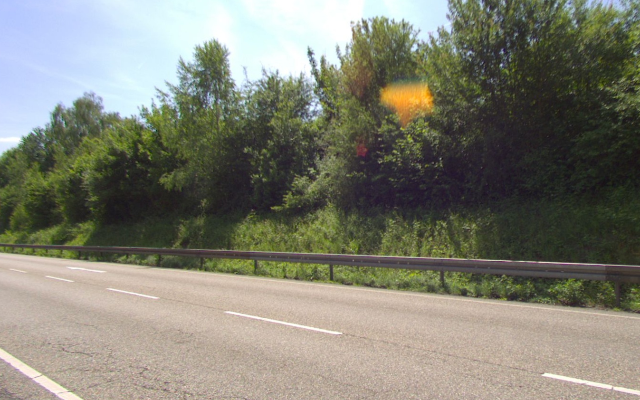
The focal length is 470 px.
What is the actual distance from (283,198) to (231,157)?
460cm

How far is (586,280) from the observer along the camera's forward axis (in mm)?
9341

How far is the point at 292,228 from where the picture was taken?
63.5 feet

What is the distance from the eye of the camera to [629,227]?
10546 mm

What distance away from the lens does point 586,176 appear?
40.8ft

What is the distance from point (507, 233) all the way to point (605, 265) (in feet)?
12.1

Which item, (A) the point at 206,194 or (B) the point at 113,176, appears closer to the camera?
(A) the point at 206,194

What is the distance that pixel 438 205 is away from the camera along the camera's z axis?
15508mm

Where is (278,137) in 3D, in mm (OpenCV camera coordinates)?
(-1928, -2899, 23262)

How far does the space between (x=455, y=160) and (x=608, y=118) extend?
187 inches

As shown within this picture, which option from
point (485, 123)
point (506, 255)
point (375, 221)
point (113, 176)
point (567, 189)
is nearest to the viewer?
point (506, 255)

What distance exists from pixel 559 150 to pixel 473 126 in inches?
116

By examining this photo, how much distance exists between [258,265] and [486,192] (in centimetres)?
848

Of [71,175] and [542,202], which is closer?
[542,202]

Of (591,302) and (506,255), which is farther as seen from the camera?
(506,255)

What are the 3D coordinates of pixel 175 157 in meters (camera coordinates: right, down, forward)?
(-7.79, -2.20, 26.97)

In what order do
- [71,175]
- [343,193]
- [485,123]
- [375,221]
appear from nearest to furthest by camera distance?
[485,123], [375,221], [343,193], [71,175]

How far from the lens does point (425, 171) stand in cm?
1589

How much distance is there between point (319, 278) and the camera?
1453 cm

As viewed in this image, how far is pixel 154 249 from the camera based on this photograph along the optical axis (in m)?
23.4

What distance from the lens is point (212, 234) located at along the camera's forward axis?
23.4 metres

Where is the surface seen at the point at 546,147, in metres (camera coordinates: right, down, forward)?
(6.81, -1.56, 13.75)

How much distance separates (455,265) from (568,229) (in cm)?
308
